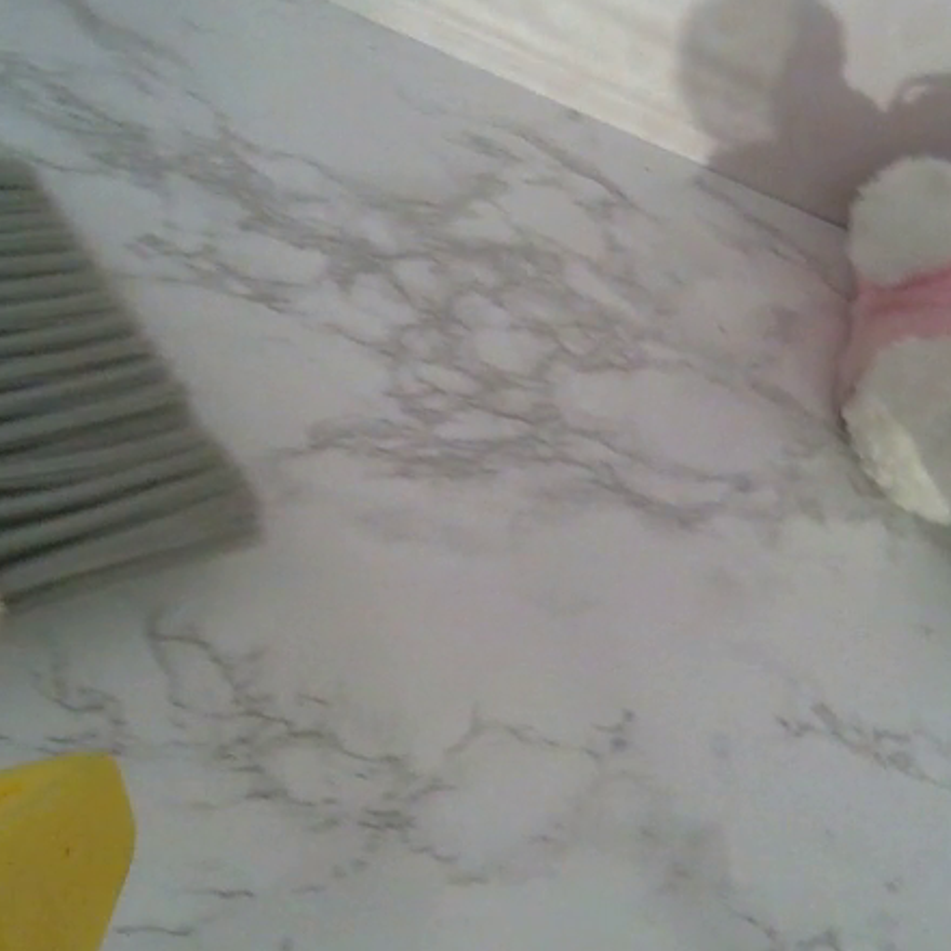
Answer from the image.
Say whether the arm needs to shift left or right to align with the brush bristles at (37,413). left
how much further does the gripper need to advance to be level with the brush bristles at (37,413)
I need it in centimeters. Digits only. 12.8
